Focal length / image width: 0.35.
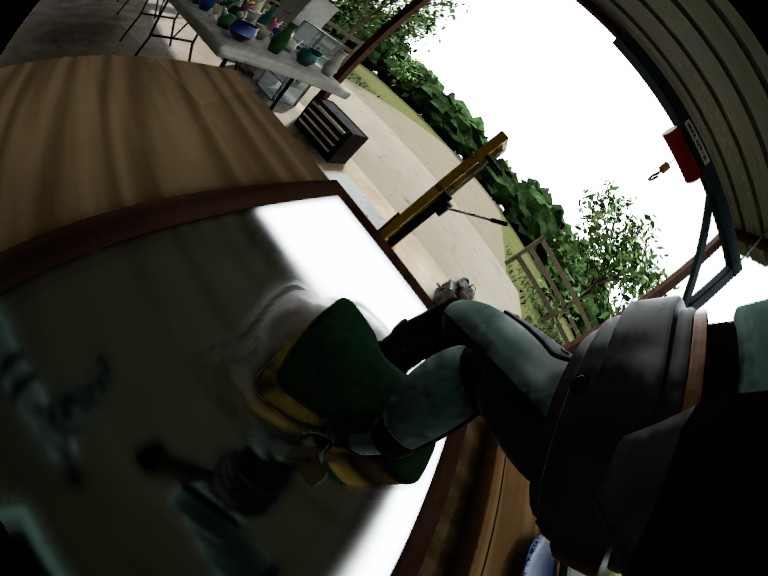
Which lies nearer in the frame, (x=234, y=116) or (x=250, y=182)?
(x=250, y=182)

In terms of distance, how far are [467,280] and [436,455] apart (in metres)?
2.178

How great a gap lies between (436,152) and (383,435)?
1168.4 centimetres

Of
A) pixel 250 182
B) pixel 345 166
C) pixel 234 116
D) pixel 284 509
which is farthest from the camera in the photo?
pixel 345 166

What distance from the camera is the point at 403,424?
0.256 feet

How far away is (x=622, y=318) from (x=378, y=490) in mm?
149

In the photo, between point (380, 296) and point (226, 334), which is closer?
point (226, 334)

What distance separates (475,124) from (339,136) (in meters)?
25.456

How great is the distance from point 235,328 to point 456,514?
233 mm

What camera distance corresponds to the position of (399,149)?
188.01 inches

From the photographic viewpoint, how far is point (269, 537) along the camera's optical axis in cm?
7.3

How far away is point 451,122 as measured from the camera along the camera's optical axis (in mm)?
20406

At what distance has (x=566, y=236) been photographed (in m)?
6.869

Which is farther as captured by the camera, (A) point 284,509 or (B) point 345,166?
(B) point 345,166

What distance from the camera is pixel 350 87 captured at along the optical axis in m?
5.911

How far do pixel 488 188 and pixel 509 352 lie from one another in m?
25.575

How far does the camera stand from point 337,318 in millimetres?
134

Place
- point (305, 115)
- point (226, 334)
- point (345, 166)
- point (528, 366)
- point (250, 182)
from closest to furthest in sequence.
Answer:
point (528, 366) < point (226, 334) < point (250, 182) < point (305, 115) < point (345, 166)

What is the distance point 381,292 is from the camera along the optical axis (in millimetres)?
235

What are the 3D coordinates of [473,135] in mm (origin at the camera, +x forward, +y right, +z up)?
(21489, 8332, 14197)

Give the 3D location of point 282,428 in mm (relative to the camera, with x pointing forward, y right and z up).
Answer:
(112, -49, -68)

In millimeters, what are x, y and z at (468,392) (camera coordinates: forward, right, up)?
(71, 24, -30)

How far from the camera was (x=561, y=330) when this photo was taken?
252.96 inches
